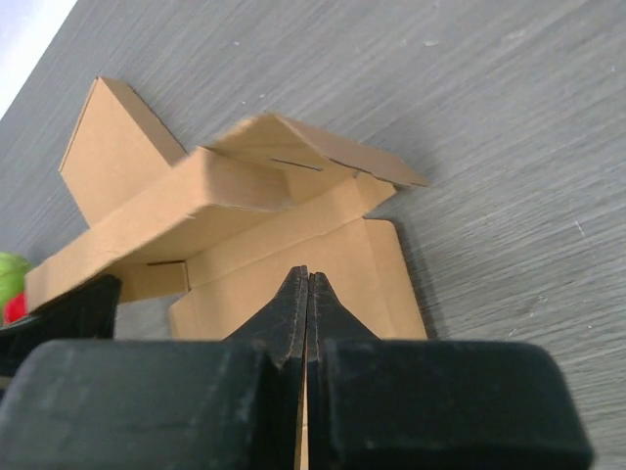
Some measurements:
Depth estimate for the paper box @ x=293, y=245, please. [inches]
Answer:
around 11.5 inches
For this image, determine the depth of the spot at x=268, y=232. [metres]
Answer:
around 0.305 metres
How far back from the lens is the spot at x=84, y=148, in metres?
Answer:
around 0.427 metres
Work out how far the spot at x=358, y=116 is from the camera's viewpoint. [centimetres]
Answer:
around 26.9 centimetres
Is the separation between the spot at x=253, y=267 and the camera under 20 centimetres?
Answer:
no
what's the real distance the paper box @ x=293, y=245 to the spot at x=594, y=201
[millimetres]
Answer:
around 188 millimetres
